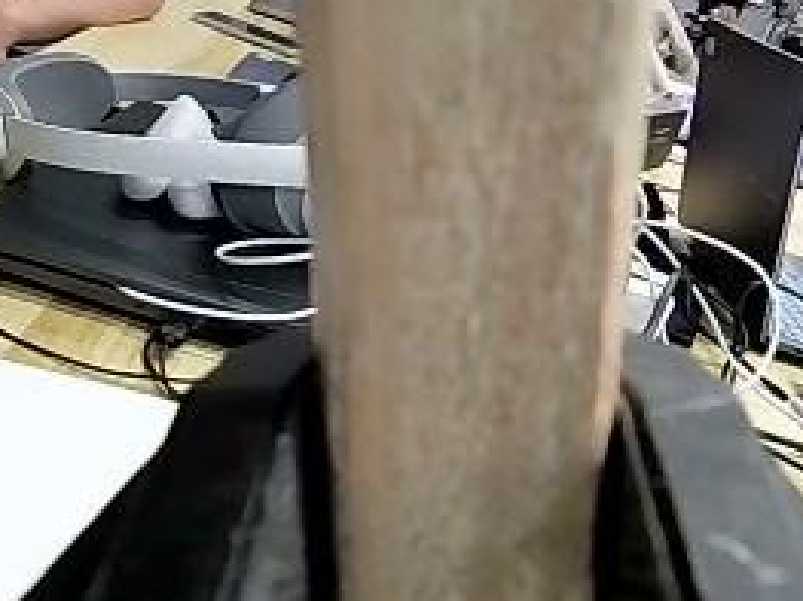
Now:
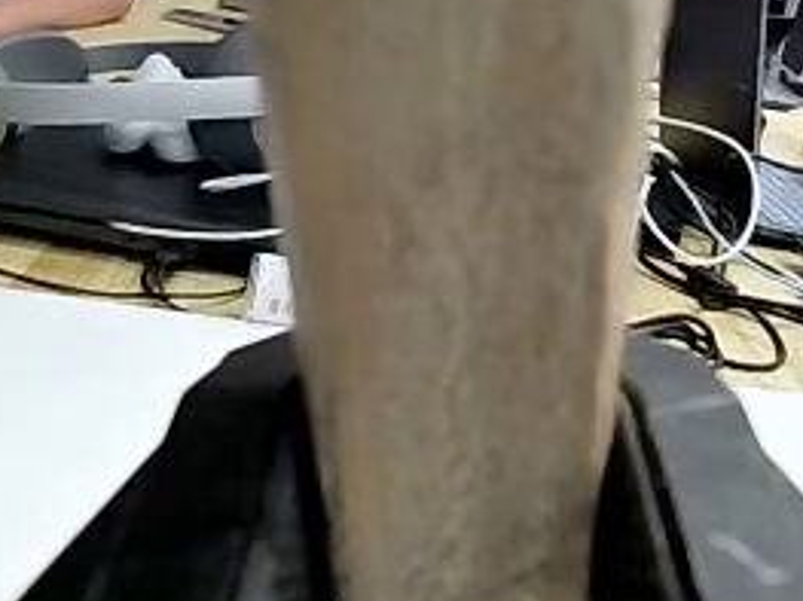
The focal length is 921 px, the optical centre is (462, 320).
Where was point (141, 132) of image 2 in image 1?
[161, 185]
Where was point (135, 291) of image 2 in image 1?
[135, 370]
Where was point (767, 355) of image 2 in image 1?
hidden
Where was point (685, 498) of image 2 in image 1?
on the gripper
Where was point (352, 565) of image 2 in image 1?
on the gripper
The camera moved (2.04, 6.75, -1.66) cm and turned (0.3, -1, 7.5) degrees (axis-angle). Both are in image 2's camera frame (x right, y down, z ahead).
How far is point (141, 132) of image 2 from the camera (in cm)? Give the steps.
Match in image 1: (161, 185)
Lens distortion: small
With the camera's turn undone = (161, 185) rotated by (-0.3, 1, -7.5) degrees = (164, 230)
Shift in y = 230 - 132 = 98 px
Pixels from centre = 230 - 320 = -90 px
Depth = (focal length · move down - pixels from centre · move ahead) / shift = (921 · 6.75 - (-90) · (-1.66)) / 98 = (6216.75 - 149.4) / 98 = 6067.35 / 98 = 61.9 cm
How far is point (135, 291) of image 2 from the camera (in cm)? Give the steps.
Match in image 1: (135, 370)
Lens distortion: small
With the camera's turn undone = (135, 370) rotated by (-0.3, 1, -7.5) degrees = (162, 415)
Shift in y = 415 - 291 = 124 px
Pixels from centre = 415 - 320 = 95 px
Depth = (focal length · move down - pixels from centre · move ahead) / shift = (921 · 6.75 - 95 · (-1.66)) / 124 = (6216.75 - (-157.7)) / 124 = 6374.45 / 124 = 51.4 cm
